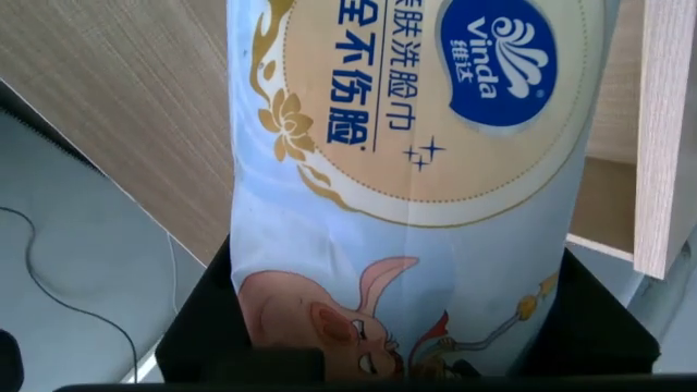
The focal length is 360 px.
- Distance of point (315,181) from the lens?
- About 2.6 inches.
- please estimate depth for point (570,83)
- About 2.4 inches.
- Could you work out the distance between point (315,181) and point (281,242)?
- About 0.6 inches.
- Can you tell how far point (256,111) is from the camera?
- About 2.6 inches.
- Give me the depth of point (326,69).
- About 2.4 inches.
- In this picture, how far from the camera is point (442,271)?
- About 2.7 inches.
